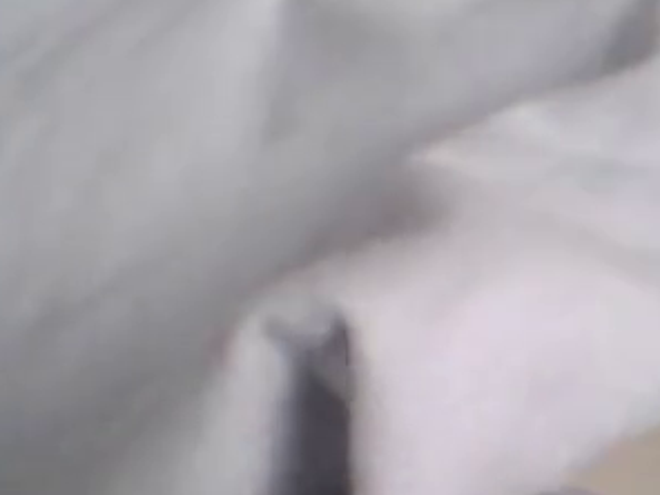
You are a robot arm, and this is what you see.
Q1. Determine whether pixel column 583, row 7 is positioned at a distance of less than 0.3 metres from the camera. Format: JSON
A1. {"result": true}

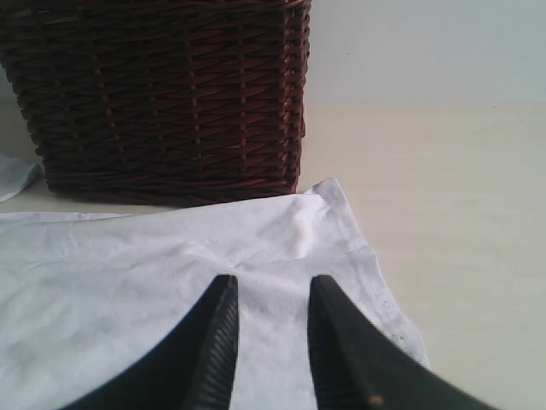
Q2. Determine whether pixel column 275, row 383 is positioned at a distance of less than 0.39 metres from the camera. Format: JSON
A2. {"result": true}

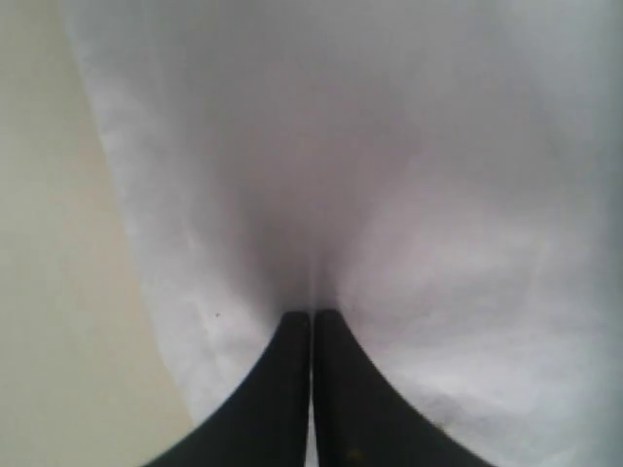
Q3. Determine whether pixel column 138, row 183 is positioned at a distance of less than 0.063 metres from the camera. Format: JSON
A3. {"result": false}

